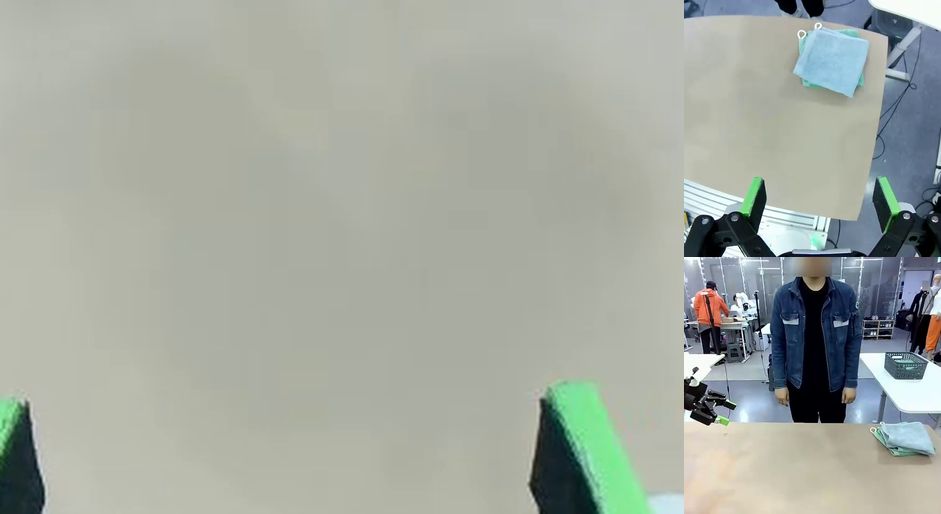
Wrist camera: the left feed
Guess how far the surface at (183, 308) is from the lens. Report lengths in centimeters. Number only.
40.1
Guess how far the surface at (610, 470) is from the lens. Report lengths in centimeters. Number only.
11.3
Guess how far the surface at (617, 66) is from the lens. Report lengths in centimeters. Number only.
47.4
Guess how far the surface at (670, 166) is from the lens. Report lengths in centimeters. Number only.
43.9
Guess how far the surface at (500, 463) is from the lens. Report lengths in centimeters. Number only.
36.2
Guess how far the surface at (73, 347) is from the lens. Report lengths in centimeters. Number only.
39.1
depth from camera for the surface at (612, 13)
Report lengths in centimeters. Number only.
49.5
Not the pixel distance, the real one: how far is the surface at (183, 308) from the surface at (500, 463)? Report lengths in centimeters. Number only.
15.5
